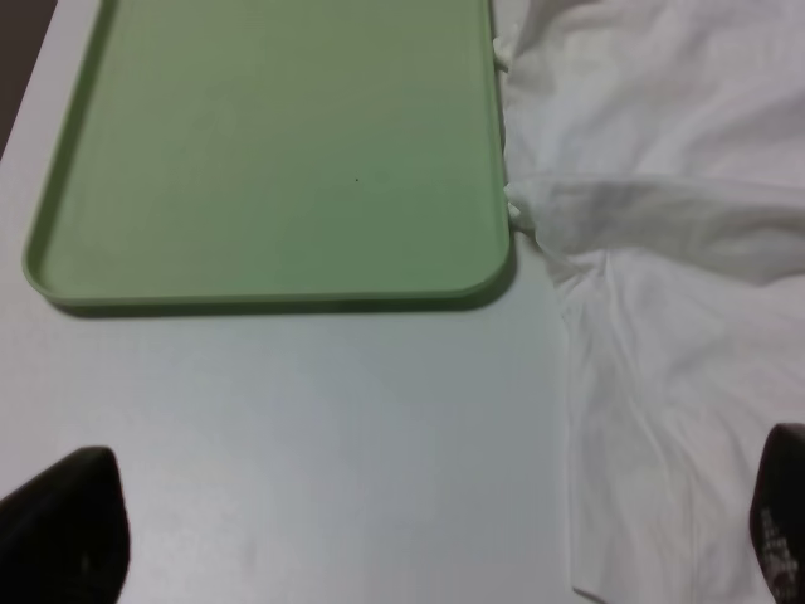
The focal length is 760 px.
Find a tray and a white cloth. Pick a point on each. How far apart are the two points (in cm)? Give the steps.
Tray: at (269, 151), depth ~ 45.1 cm
White cloth: at (655, 112), depth ~ 46.0 cm
Difference in the image plane ~ 23.1 cm
Depth difference = 46.0 - 45.1 = 0.9 cm
Straight-line distance = sqrt(difference in the image plane**2 + depth difference**2) = sqrt(23.1**2 + 0.9**2) = 23.1 cm
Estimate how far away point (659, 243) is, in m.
0.405
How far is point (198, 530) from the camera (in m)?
0.340
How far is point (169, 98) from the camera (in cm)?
47.4
